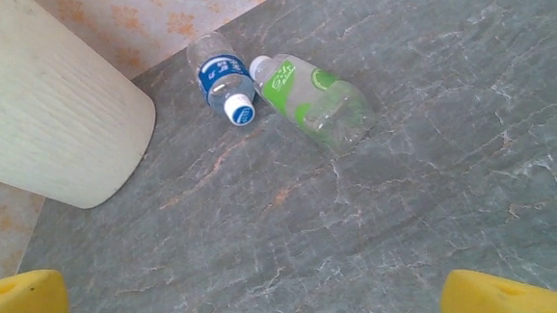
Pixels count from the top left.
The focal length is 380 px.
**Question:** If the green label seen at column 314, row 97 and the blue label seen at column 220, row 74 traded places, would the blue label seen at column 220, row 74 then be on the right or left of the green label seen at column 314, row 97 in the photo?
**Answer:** Right.

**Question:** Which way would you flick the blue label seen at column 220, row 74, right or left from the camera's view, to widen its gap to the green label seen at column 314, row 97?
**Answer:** Left.

